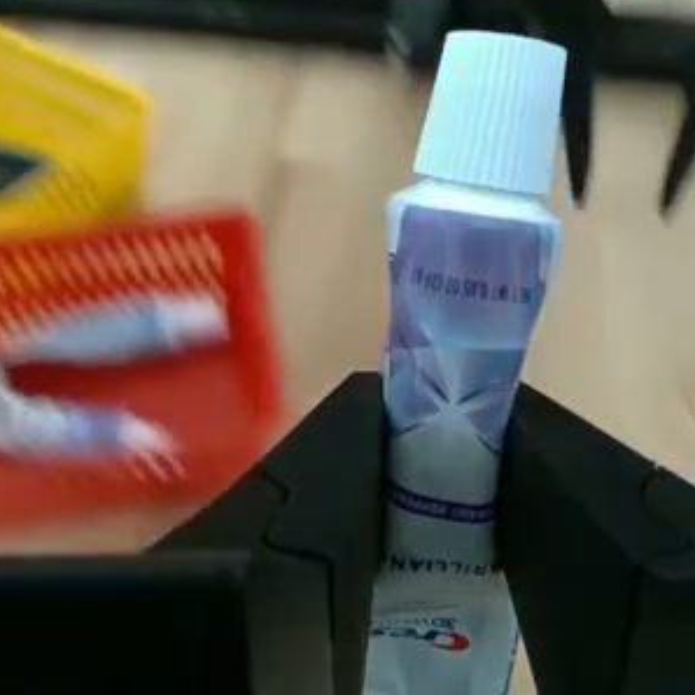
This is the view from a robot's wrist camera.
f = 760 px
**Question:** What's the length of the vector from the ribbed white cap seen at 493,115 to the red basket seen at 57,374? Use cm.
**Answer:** about 28.4 cm

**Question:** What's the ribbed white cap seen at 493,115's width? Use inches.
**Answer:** about 0.6 in

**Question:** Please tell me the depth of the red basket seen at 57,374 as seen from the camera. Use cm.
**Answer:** about 32.2 cm

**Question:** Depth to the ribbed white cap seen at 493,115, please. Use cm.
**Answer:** about 8.5 cm

